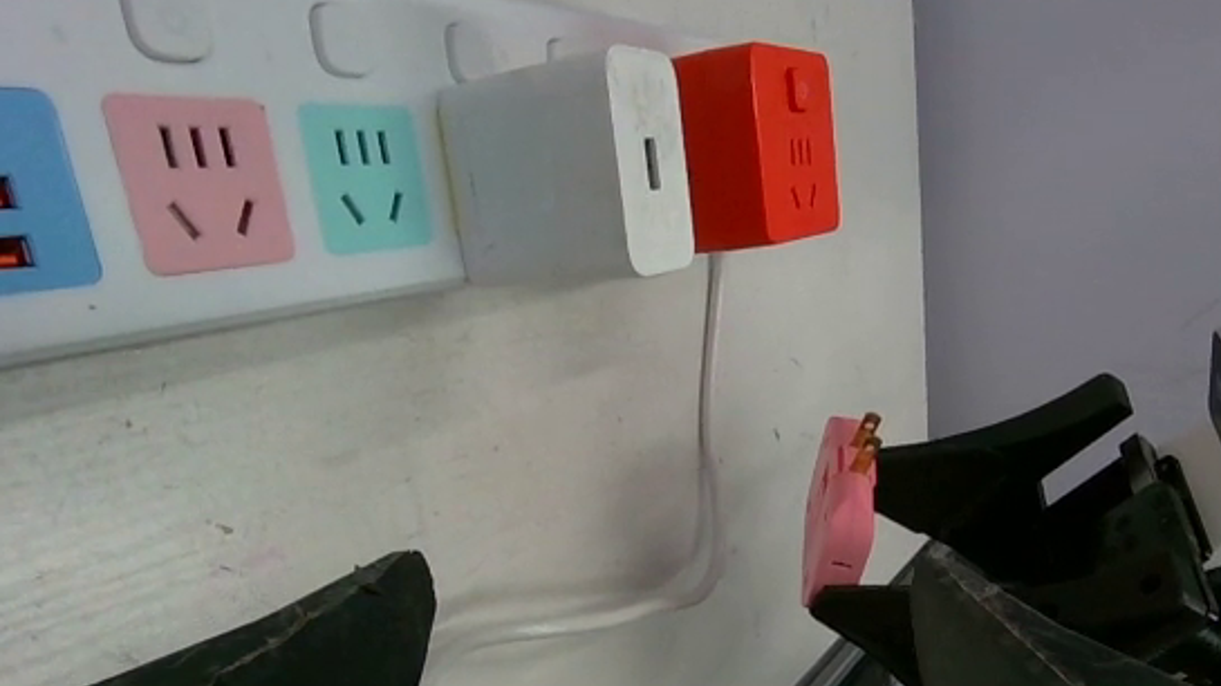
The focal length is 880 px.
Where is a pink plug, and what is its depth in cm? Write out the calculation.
Pixel: (843, 478)
Endpoints: (837, 583), (845, 417)
Span in the image = √((845 − 837)² + (583 − 417)²) = 166 px
Actual span ≈ 6.3 cm
Distance = focal length × actual span / span in the image = 880 × 6.3 / 166 = 33.4 cm
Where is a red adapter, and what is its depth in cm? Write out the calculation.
Pixel: (758, 133)
Endpoints: (748, 43), (772, 244)
Span in the image = √((772 − 748)² + (244 − 43)²) = 202 px
Actual span ≈ 5.7 cm
Distance = focal length × actual span / span in the image = 880 × 5.7 / 202 = 24.8 cm
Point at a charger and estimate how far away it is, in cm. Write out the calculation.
Pixel: (565, 149)
Endpoints: (451, 181), (685, 154)
Span in the image = √((685 − 451)² + (181 − 154)²) = 236 px
Actual span ≈ 6.3 cm
Distance = focal length × actual span / span in the image = 880 × 6.3 / 236 = 23.5 cm
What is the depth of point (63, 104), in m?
0.156
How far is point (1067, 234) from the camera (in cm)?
67.2
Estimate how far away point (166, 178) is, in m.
0.172
